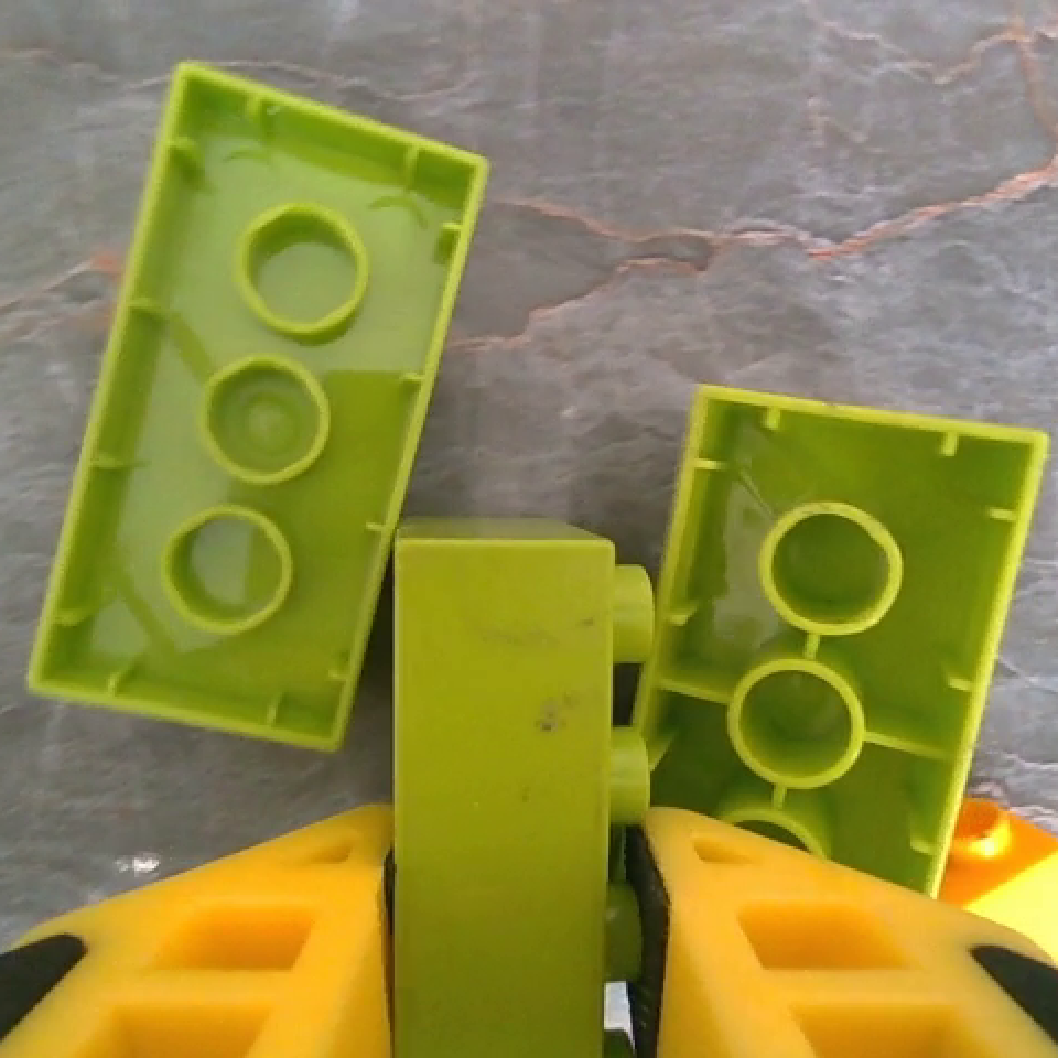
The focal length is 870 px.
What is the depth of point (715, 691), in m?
0.09
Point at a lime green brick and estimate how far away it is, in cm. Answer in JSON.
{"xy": [294, 265], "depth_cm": 8.7}
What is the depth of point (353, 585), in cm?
9.1
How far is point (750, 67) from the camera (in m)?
0.11
